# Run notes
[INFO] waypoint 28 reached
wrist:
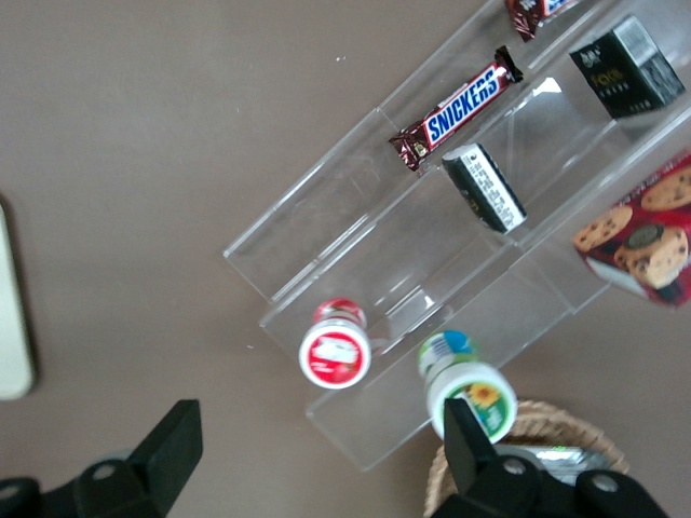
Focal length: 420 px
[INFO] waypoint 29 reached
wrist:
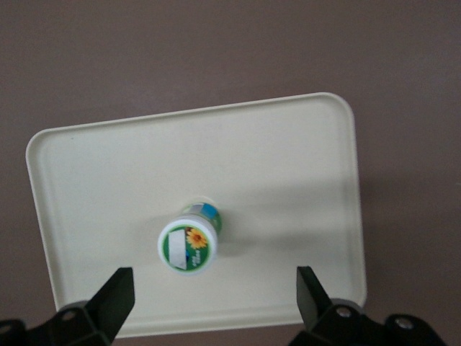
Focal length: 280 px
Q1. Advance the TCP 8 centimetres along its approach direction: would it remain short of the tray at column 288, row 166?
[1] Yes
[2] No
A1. 1

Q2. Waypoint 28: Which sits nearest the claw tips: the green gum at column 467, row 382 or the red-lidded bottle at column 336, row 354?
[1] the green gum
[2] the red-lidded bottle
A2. 1

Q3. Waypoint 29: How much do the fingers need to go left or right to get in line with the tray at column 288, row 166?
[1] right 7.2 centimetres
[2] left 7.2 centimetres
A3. 1

